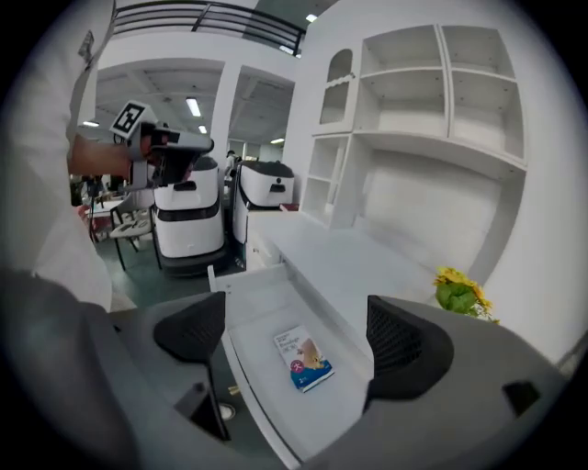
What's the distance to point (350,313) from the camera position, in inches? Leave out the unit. 10.9
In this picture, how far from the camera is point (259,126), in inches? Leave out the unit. 155.4
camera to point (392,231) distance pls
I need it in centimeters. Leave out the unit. 69.1
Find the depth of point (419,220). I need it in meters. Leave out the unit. 0.565
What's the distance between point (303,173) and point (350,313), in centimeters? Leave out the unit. 137.9
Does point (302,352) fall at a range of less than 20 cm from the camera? No
